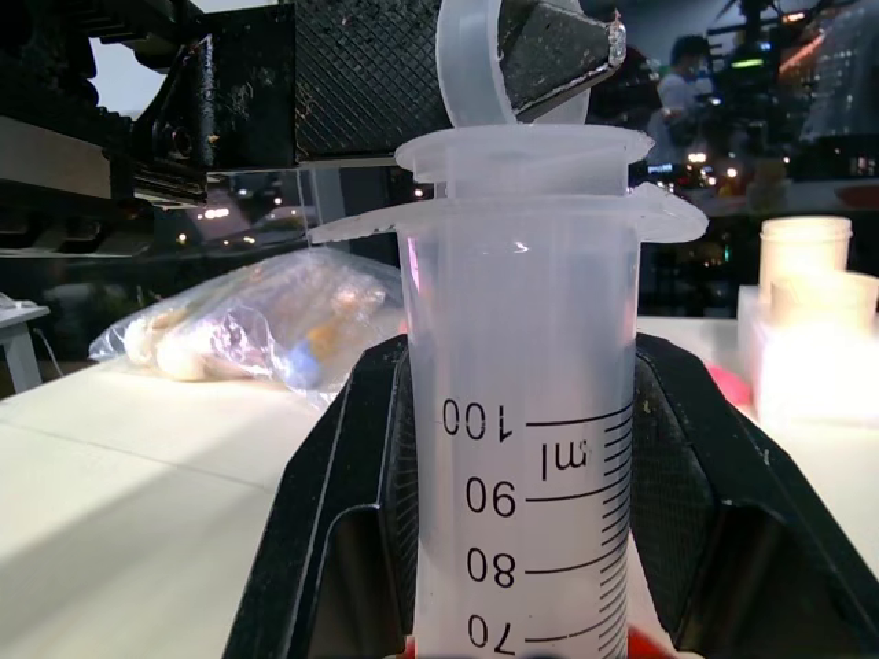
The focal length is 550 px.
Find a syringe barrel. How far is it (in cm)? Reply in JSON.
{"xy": [523, 298], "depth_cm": 6.9}
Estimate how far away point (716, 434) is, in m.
0.064
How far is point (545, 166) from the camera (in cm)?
7.2
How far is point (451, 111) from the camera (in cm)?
7.6
